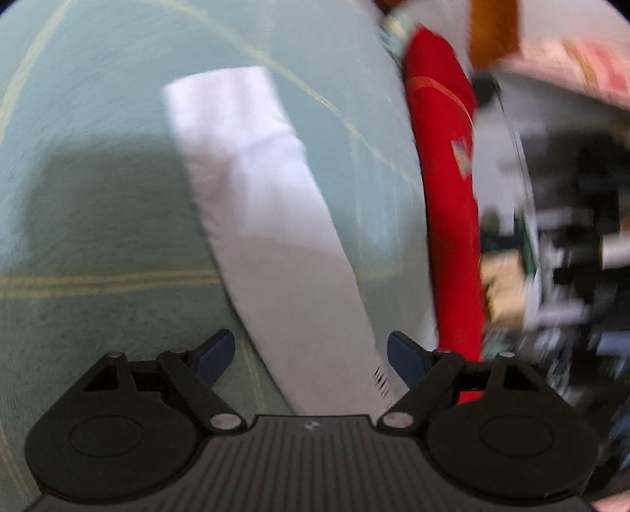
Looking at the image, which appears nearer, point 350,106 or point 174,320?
point 174,320

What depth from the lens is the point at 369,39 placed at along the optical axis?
389mm

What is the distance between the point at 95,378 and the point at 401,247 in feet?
1.229

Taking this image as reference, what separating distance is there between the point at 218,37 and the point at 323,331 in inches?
8.23

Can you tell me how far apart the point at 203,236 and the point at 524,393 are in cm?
13.9

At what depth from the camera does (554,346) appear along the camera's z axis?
1539 mm

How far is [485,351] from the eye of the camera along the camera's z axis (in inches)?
66.09

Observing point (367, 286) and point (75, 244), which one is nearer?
point (75, 244)

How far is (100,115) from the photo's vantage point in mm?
82

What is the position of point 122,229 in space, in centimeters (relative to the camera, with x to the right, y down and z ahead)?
(-7.4, -1.4, 9.6)

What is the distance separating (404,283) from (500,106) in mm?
2065

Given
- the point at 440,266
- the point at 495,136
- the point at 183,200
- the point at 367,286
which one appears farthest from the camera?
the point at 495,136

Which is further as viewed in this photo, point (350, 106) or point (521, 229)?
point (521, 229)

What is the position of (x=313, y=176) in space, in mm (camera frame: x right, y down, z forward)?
(0, -65, 208)

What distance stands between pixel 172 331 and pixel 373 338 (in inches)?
8.29

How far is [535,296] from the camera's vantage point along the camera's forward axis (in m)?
1.874

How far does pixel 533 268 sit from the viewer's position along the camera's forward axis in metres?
1.369

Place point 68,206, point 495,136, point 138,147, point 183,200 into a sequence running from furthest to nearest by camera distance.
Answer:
point 495,136, point 183,200, point 138,147, point 68,206

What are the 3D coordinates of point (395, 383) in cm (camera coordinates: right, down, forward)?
(10.4, 15.0, 34.1)

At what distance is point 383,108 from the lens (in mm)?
383

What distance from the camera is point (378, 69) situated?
0.400 metres

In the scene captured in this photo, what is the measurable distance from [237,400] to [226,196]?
104mm

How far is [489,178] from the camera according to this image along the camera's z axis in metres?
1.991
